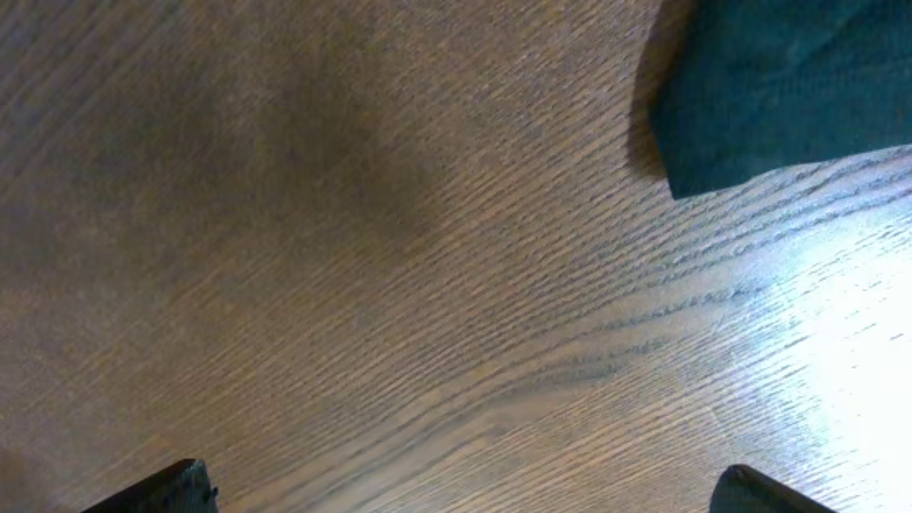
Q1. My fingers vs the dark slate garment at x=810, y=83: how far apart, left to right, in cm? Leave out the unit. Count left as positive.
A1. -9.2

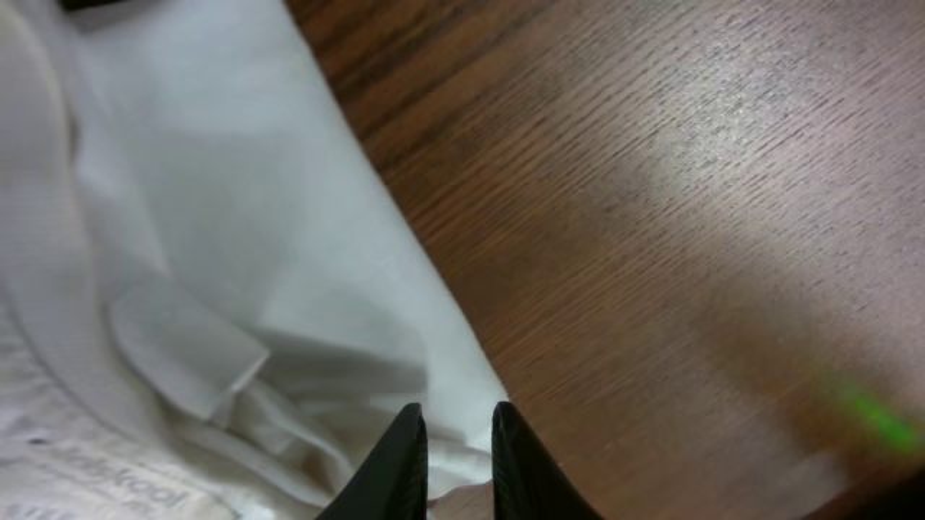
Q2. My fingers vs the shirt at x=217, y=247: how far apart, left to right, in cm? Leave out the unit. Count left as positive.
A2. +6.1

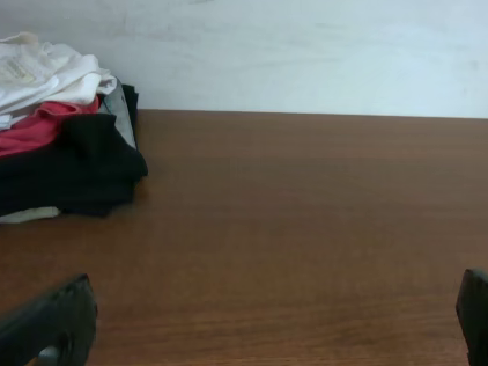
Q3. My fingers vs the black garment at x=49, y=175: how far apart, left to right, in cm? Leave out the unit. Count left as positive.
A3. +22.7

